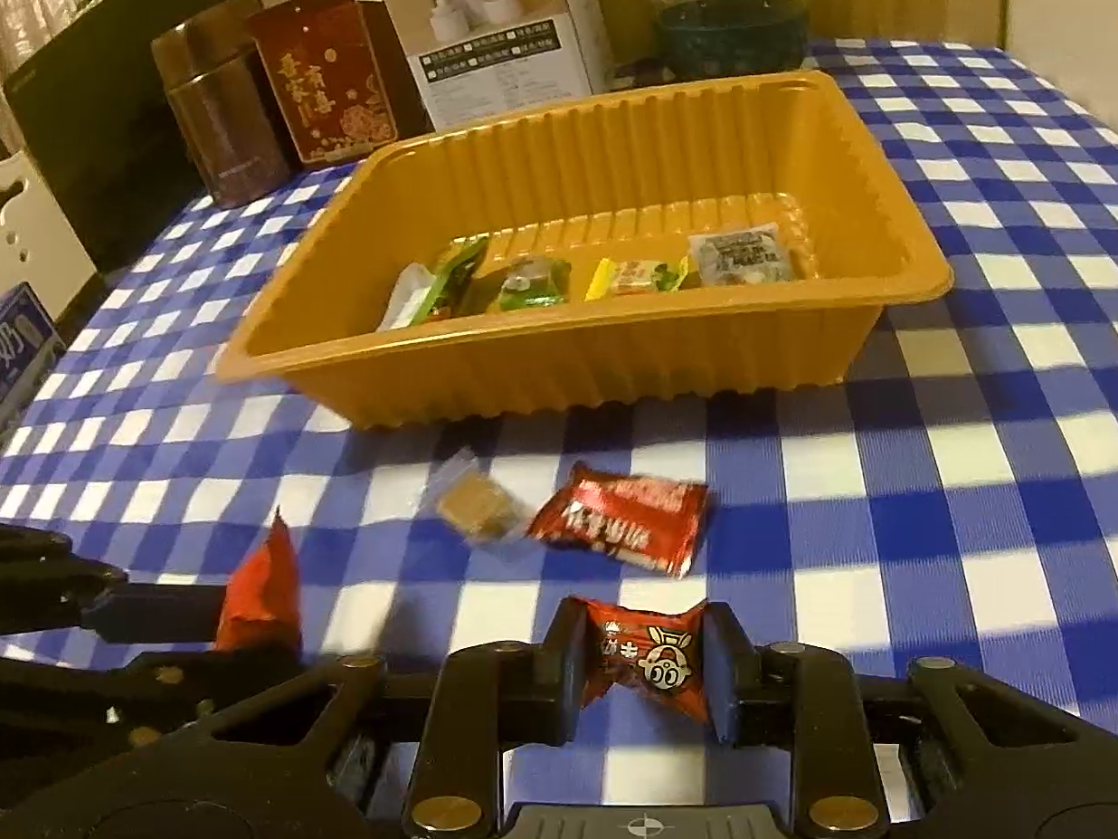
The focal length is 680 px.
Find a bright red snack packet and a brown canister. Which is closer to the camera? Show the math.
Bright red snack packet: at (633, 518), depth: about 21.8 cm
Brown canister: at (211, 69), depth: about 43.0 cm
Compare the depths: 21.8 < 43.0
Closer to the camera: bright red snack packet
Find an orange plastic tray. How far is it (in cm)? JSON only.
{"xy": [623, 175], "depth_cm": 35.7}
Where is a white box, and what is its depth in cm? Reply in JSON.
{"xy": [492, 3], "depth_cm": 39.8}
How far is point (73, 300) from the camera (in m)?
1.065
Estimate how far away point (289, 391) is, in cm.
31.9
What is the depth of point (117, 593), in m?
0.147
